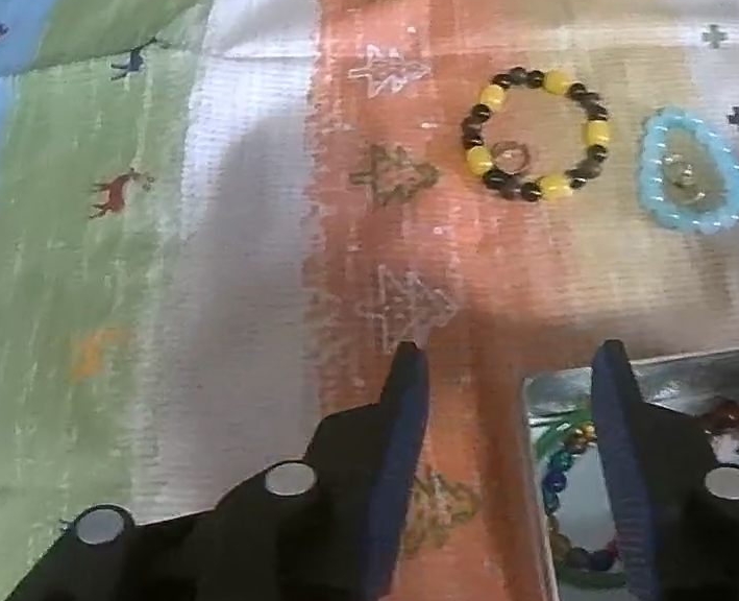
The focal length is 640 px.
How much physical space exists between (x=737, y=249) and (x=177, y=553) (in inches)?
11.14

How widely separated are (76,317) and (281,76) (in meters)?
0.16

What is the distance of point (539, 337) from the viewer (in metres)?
0.27

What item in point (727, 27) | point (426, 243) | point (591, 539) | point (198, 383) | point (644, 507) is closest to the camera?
point (644, 507)

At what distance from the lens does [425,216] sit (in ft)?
0.94

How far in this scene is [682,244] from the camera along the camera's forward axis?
10.80 inches

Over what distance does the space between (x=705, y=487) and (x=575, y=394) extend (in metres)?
0.14

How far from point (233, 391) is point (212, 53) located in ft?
0.60

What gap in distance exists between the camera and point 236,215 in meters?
0.29

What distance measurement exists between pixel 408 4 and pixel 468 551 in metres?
0.28

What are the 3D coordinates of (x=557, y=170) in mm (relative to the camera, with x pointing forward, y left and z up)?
(295, -90, 62)

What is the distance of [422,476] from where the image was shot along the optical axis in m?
0.24

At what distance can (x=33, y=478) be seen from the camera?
0.812ft

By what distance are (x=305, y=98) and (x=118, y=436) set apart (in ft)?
0.61

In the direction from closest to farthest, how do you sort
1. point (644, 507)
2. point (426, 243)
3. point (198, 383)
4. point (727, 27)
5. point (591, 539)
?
point (644, 507) → point (591, 539) → point (198, 383) → point (426, 243) → point (727, 27)

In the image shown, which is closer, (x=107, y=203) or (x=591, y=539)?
(x=591, y=539)

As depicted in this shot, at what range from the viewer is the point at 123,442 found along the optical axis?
0.826 ft

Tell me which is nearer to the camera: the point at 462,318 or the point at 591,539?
the point at 591,539

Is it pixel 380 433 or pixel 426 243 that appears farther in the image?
pixel 426 243

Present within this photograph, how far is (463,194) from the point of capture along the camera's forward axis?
29.3 centimetres

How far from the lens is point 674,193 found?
28.3cm

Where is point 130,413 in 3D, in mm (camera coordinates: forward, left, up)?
(257, 102, -49)

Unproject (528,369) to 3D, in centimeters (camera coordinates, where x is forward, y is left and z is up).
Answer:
(26.0, -6.5, -3.0)
